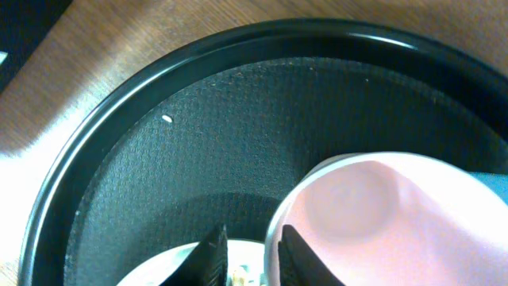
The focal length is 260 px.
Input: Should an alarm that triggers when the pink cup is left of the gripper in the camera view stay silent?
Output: Yes
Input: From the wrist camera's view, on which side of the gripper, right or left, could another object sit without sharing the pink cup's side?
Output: Left
